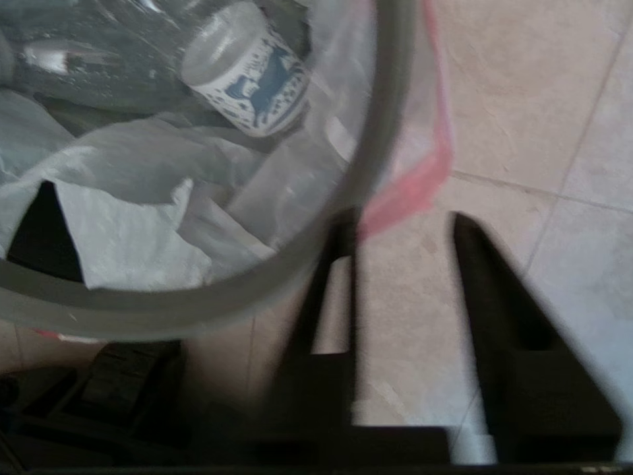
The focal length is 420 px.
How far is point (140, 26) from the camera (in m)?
0.23
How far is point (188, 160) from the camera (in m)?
0.21
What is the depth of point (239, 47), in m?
0.24
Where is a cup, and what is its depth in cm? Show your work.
Position in the image: (249, 68)
Edge pixels: (216, 110), (279, 34)
Span in the image = √((279 - 216)² + (110 - 34)²) = 99 px
Actual span ≈ 5.9 cm
Depth = focal length × actual span / span in the image = 420 × 5.9 / 99 = 25.0 cm
